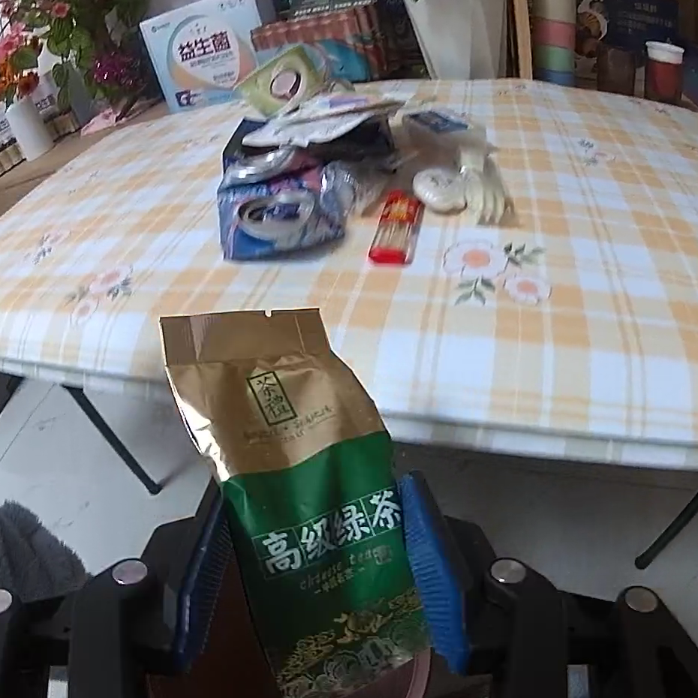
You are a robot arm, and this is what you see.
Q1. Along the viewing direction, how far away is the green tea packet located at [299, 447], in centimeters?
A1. Somewhere near 11.3 cm.

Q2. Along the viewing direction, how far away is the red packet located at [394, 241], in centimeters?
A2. Somewhere near 28.0 cm.

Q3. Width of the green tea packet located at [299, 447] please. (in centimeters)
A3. Just about 4.1 cm.

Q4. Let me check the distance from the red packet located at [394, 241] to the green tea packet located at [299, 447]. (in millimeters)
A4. Roughly 201 mm.

